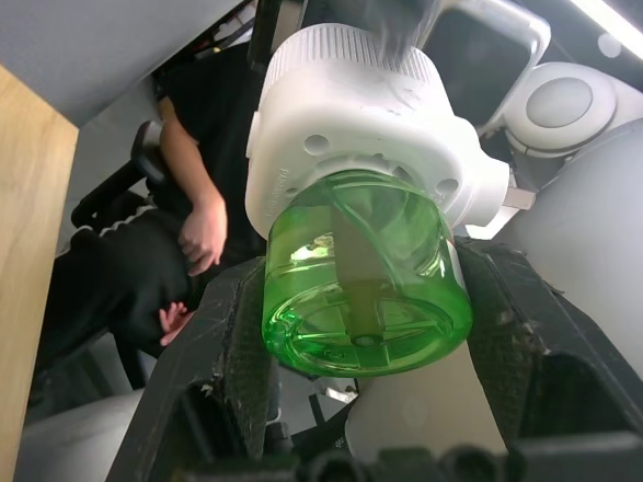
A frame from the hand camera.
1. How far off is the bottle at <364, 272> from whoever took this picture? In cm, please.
Approximately 7.7 cm.
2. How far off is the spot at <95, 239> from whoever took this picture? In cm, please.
Approximately 83.0 cm.
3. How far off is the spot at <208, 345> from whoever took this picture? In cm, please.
Approximately 6.9 cm.
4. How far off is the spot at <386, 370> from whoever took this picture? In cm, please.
Approximately 9.7 cm.
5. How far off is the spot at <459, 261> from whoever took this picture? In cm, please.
Approximately 8.9 cm.
